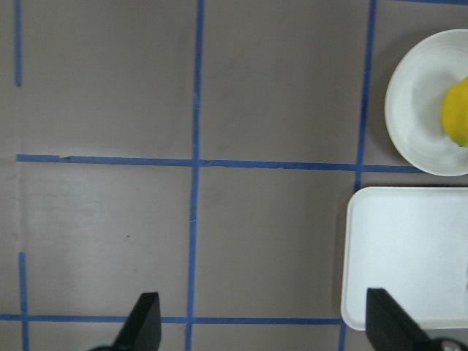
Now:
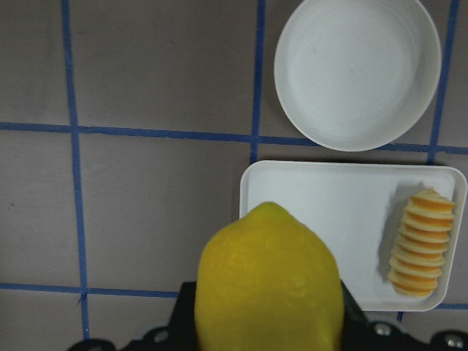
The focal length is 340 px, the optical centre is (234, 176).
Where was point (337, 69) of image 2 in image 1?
[432, 106]
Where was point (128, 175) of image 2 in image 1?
[242, 204]
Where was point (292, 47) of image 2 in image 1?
[396, 88]
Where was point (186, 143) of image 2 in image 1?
[297, 173]
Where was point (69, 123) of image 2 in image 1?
[191, 158]
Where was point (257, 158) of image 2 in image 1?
[361, 185]
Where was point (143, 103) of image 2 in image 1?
[260, 138]
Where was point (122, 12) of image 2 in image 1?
[246, 59]
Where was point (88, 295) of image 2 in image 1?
[194, 324]
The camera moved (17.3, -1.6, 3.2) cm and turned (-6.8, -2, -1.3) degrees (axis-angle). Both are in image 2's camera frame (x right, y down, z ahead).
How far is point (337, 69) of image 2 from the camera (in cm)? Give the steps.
Match in image 1: (432, 106)
Lens distortion: small
Corrected for the turn = (432, 106) rotated by (6.8, 2, 1.3) degrees = (457, 66)
Shift in x = 457 - 337 = 120 px
Pixels from centre = 457 - 234 = 223 px
Depth = (focal length × move right - pixels from centre × move ahead) / shift = (340 × 17.3 - 223 × 3.2) / 120 = (5882 - 713.6) / 120 = 5168.4 / 120 = 43.1 cm
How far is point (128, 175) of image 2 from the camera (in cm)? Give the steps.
Match in image 1: (242, 204)
Lens distortion: small
Corrected for the turn = (242, 204) rotated by (6.8, 2, 1.3) degrees = (254, 164)
Shift in x = 254 - 128 = 126 px
Pixels from centre = 254 - 234 = 20 px
Depth = (focal length × move right - pixels from centre × move ahead) / shift = (340 × 17.3 - 20 × 3.2) / 126 = (5882 - 64) / 126 = 5818 / 126 = 46.2 cm
